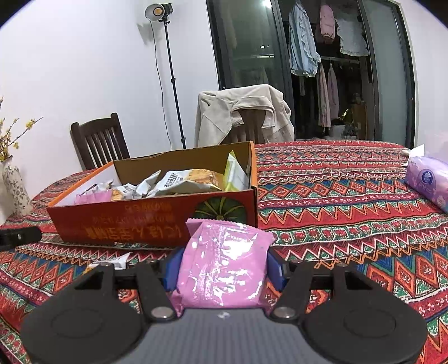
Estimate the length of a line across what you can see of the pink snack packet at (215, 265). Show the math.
Physical size: about 5.0 cm
Opposite edges: (182, 258), (265, 278)
Apparent size = sqrt((265 - 182)^2 + (278 - 258)^2) = 85 px
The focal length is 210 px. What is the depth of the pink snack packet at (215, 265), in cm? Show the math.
Depth = focal length * physical size / apparent size = 210 * 5.0 / 85 = 12.4 cm
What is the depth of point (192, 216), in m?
0.216
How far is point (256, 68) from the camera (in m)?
1.713
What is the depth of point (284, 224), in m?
0.257
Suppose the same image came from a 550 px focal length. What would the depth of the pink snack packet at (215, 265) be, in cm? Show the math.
Depth = focal length * physical size / apparent size = 550 * 5.0 / 85 = 32.4 cm
